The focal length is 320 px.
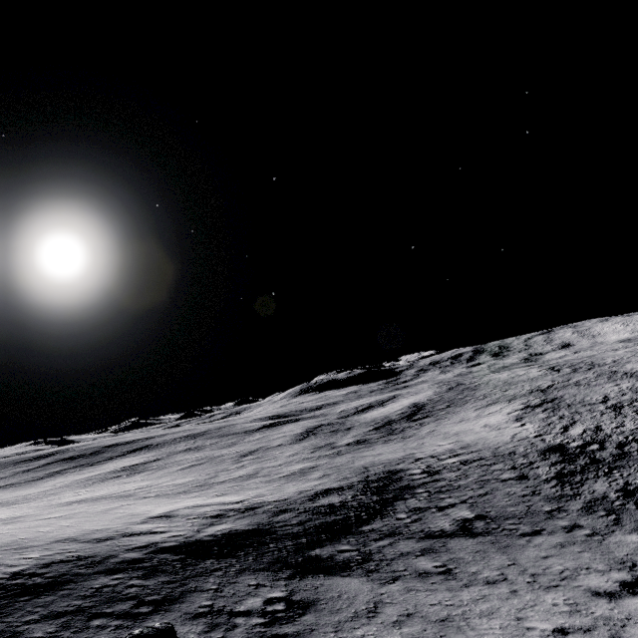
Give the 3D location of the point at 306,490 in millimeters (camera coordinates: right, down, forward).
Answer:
(-917, 12660, 23484)

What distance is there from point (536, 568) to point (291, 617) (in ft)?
30.1

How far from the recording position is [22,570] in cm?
1222

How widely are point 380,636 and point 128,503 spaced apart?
22.8 meters

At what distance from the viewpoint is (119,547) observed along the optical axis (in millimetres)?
14578

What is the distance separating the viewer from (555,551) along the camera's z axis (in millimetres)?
12836

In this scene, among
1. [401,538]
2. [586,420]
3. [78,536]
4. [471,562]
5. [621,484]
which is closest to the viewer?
[471,562]

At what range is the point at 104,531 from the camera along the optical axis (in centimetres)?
1675

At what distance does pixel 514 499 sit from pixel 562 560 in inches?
234

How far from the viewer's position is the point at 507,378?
65938mm

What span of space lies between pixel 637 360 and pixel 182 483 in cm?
6799

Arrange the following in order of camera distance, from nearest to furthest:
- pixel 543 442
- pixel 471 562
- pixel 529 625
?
pixel 529 625, pixel 471 562, pixel 543 442

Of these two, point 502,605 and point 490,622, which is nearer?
point 490,622

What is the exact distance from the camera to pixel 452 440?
109 ft

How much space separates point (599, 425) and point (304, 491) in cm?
2638

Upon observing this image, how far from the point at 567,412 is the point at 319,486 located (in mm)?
29251

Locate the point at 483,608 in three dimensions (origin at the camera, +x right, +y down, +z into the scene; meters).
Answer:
(5.16, 9.05, 9.97)

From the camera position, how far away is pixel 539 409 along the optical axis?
39.2 metres

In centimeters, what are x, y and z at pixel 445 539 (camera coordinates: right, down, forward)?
(579, 1013, 1464)

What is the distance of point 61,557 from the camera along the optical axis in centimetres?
1339

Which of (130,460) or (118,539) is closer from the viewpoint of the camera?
(118,539)

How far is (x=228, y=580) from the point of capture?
1188 cm

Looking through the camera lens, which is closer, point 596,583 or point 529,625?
point 529,625
